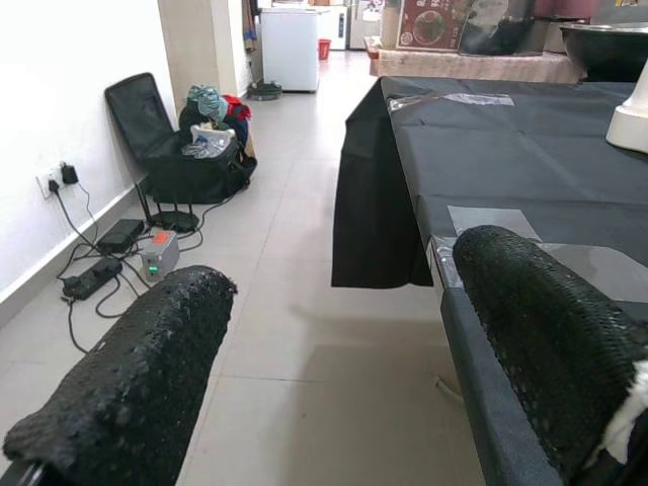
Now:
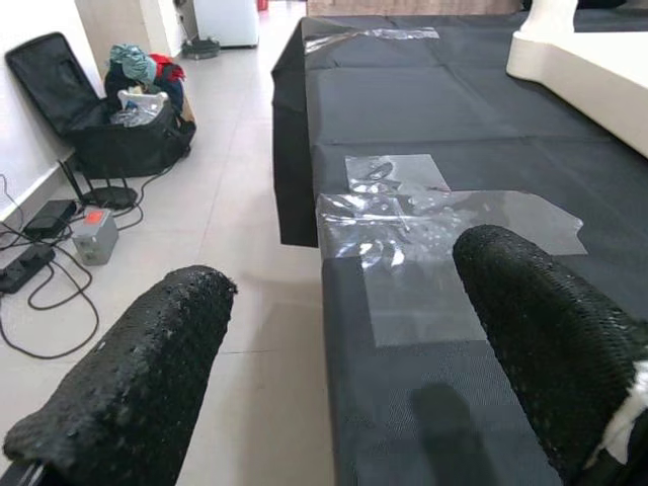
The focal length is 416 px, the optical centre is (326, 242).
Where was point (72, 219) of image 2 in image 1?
[139, 237]
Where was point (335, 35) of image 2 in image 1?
[417, 96]
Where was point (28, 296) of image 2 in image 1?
[96, 304]
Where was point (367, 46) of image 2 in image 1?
[448, 108]
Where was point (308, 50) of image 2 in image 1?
[393, 107]
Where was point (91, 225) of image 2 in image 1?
[159, 244]
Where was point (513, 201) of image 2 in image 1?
[600, 256]
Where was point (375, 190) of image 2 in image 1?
hidden
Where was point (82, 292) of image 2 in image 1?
hidden
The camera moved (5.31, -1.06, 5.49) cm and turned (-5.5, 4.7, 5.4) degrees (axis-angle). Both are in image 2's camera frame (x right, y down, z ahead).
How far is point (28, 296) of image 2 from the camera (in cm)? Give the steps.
In image 1: (96, 304)
Lens distortion: small
Corrected for the turn = (96, 304) rotated by (5.5, -4.7, -5.4) degrees = (58, 289)
Disparity in x = 58 - 28 = 30 px
Pixels from centre = 58 - 326 = -268 px
Depth = (focal length × move right - pixels from centre × move ahead) / disparity = (416 × 5.31 - (-268) × 5.49) / 30 = (2208.96 - (-1471.32)) / 30 = 3680.28 / 30 = 122.7 cm
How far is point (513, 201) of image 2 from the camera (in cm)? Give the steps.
In image 1: (600, 256)
Lens distortion: small
Corrected for the turn = (600, 256) rotated by (5.5, -4.7, -5.4) degrees = (553, 193)
Disparity in x = 553 - 513 = 40 px
Pixels from centre = 553 - 326 = 227 px
Depth = (focal length × move right - pixels from centre × move ahead) / disparity = (416 × 5.31 - 227 × 5.49) / 40 = (2208.96 - 1246.23) / 40 = 962.73 / 40 = 24.1 cm
